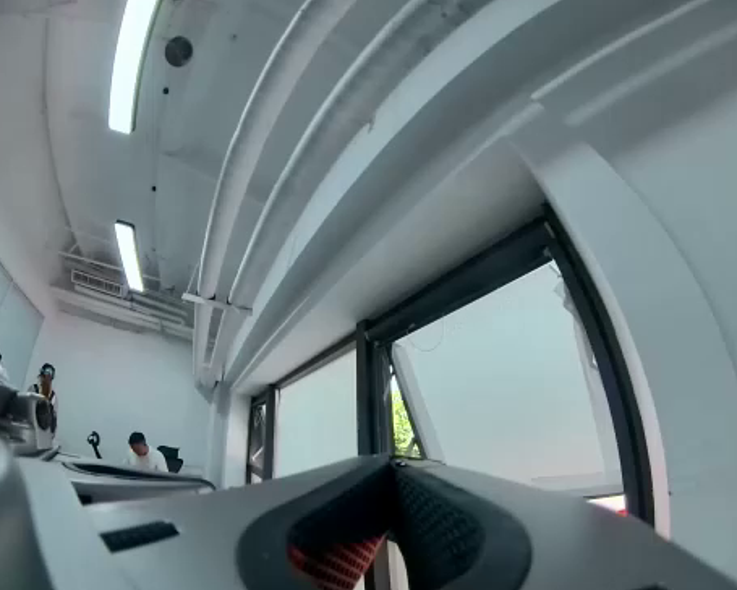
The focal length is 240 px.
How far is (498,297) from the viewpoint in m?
0.791

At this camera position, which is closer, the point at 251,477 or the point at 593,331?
the point at 593,331

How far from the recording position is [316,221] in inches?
39.39

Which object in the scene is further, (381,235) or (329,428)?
(329,428)

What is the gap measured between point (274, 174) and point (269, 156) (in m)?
0.147

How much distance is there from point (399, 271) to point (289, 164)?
1.699ft

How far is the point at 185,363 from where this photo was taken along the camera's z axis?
3402 millimetres

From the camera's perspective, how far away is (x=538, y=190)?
57.1cm

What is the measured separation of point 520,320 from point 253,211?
2.115m

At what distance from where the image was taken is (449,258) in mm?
824

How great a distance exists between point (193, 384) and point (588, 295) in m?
4.610

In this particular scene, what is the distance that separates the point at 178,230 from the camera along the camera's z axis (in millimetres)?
2311

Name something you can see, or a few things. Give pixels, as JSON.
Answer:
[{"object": "window", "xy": [520, 391]}]

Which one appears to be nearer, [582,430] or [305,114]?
[582,430]

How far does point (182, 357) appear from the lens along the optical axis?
3.417 meters

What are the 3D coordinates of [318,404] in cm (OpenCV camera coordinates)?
(-35.7, 74.5, 156.5)

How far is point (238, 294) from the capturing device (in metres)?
1.320

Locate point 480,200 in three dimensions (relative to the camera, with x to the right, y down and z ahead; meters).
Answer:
(0.301, -0.268, 0.621)
